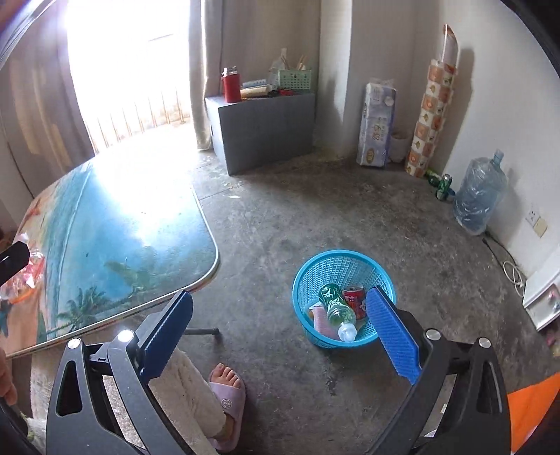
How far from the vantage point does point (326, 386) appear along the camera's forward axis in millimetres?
493

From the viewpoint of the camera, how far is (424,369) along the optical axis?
0.158 ft

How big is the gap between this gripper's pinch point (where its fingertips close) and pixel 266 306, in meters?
0.59

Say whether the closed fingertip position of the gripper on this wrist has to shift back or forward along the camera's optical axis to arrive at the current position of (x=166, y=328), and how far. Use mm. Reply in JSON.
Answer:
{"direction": "back", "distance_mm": 50}

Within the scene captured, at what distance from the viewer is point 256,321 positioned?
641 millimetres

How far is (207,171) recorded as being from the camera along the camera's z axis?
1226 millimetres

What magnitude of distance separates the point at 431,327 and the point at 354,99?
3.932 ft

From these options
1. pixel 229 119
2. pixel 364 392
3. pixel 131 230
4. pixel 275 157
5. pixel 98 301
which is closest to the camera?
pixel 98 301

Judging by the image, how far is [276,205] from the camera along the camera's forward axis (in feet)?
3.29

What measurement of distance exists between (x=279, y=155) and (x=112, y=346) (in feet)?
4.20

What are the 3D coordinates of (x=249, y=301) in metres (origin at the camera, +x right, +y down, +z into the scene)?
(-0.093, 0.229, 0.690)

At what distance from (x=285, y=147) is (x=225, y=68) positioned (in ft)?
1.92

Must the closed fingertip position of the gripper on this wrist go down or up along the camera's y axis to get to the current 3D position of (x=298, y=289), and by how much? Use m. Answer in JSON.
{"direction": "down", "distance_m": 0.098}

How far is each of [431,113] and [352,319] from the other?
48.23 inches

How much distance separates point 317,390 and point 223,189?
98.8 cm

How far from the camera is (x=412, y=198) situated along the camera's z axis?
104.1 centimetres

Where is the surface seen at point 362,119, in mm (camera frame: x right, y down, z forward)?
(504, -664, 1084)

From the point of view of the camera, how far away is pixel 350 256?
1.808 feet

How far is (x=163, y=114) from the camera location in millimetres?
1792

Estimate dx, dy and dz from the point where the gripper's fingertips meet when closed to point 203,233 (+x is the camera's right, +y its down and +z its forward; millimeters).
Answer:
(-90, -35, 120)

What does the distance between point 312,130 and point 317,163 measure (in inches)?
8.32

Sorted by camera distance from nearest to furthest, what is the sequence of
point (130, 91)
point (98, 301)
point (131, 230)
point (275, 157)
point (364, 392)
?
point (98, 301) < point (131, 230) < point (364, 392) < point (275, 157) < point (130, 91)

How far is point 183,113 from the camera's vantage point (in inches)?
74.67

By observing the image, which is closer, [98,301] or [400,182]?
[98,301]

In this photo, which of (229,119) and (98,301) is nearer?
(98,301)

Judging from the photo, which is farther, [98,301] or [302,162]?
[302,162]

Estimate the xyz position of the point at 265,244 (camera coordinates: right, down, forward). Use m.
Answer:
(-0.047, 0.049, 0.848)
